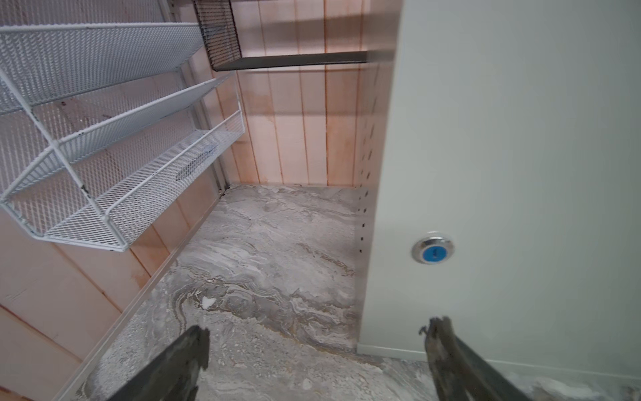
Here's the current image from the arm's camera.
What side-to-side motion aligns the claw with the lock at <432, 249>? Right 8.6 centimetres
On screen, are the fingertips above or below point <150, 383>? Above
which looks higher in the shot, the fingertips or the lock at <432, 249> The lock at <432, 249>
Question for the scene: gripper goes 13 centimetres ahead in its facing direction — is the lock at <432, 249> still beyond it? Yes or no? No
